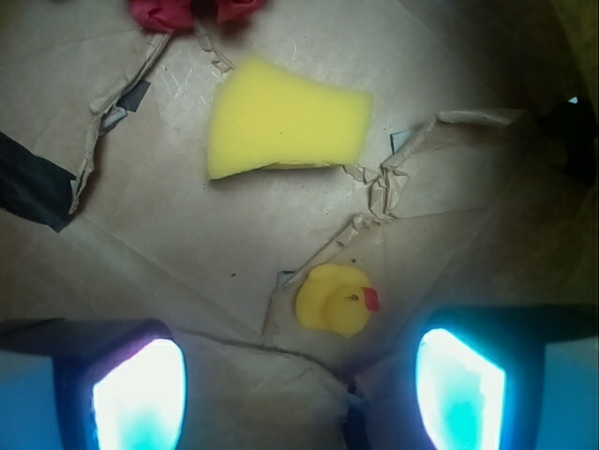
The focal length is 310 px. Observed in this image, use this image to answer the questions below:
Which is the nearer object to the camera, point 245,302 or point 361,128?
point 361,128

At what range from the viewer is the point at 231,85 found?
0.327 feet

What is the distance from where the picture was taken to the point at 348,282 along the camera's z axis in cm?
12.3

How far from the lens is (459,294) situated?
132mm

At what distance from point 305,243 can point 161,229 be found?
0.062 m

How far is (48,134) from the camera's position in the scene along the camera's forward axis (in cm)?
11.8

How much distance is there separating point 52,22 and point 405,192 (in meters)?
0.162

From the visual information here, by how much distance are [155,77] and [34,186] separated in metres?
0.067

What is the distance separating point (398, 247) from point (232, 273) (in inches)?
2.97

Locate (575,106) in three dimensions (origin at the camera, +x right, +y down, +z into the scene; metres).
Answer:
(0.109, -0.046, 0.103)

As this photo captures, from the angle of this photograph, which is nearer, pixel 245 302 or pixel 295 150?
pixel 295 150

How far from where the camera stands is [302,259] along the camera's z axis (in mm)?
138

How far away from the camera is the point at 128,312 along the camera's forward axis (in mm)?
134

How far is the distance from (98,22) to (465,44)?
150 millimetres

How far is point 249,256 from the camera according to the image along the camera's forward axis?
13.7 centimetres

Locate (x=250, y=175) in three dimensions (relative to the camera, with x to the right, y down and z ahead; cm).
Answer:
(-1.5, -2.3, 13.1)

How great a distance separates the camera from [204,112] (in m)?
0.124

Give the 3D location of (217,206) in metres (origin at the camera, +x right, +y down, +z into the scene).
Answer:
(-0.029, -0.010, 0.132)

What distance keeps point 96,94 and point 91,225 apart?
5.3 centimetres

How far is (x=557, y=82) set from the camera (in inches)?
4.19
